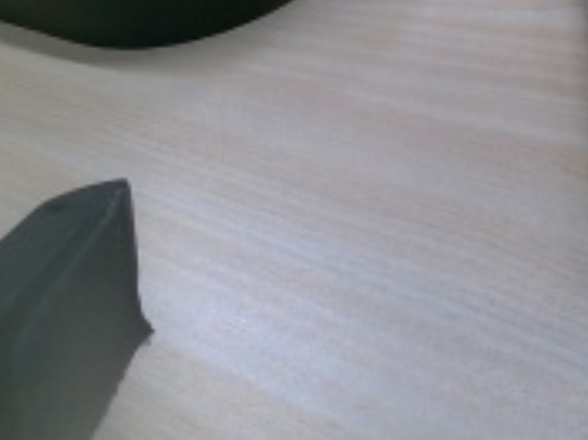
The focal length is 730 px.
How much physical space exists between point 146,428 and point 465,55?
12.3 cm

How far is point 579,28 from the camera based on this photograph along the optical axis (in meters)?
0.188

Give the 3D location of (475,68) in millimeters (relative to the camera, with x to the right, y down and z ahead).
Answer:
(49, -41, 191)

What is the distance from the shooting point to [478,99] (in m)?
0.185

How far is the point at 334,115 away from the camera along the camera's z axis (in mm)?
196

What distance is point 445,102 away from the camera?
188 mm

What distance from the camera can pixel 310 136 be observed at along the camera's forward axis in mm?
195

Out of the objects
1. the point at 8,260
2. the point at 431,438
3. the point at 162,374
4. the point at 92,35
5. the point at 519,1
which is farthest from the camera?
the point at 92,35

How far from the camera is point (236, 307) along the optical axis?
175mm

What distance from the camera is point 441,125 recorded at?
18.4cm

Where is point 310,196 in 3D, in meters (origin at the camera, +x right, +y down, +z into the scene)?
(0.005, -0.006, 0.185)

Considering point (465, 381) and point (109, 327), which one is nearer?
point (109, 327)

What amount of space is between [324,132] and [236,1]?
5.4 cm

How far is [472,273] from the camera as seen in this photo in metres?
0.162

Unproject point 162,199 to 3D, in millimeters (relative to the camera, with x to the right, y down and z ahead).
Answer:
(-34, -6, 198)

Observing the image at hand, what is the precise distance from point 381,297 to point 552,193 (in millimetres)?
47

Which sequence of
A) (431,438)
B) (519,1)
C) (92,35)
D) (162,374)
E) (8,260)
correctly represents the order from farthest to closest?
(92,35)
(519,1)
(162,374)
(431,438)
(8,260)

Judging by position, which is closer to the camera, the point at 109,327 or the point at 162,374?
the point at 109,327

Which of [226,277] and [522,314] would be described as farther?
[226,277]

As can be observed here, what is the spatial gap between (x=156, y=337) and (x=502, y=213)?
8.6 centimetres

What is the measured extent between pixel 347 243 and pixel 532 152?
0.050 m

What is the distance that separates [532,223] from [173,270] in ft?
0.288

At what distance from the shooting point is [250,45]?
219 mm
